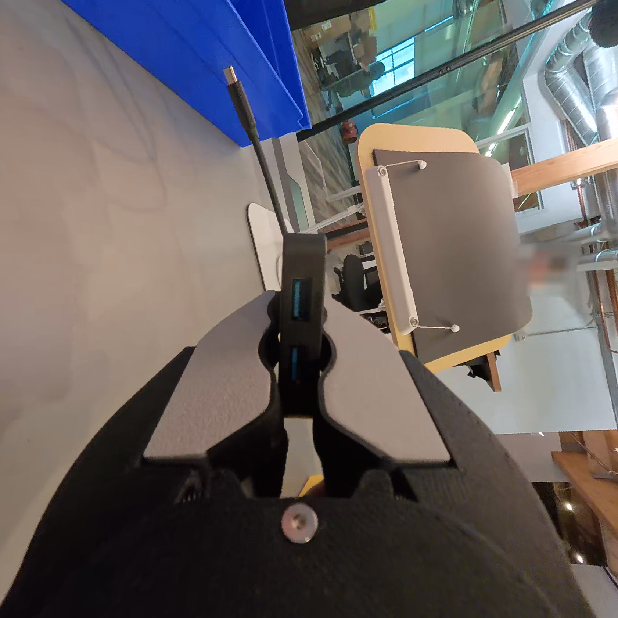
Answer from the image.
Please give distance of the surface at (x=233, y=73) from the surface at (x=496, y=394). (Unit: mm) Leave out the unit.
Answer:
5090
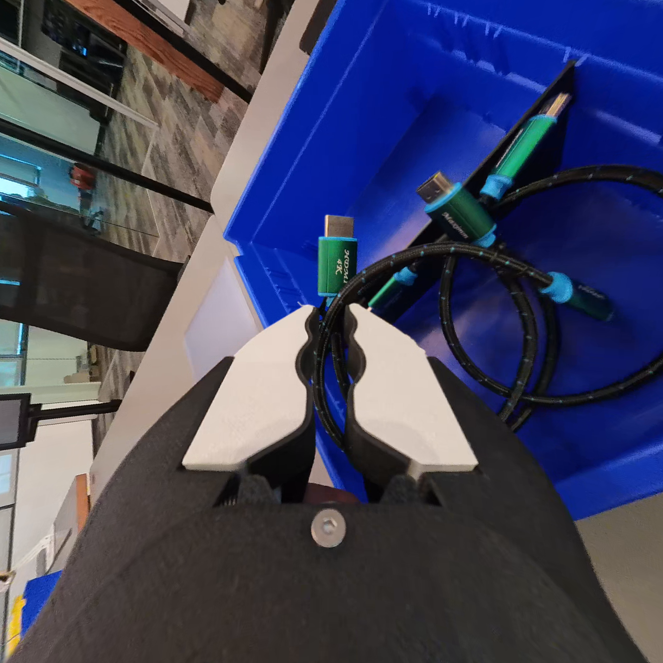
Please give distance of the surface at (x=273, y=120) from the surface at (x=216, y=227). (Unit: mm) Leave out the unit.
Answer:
207
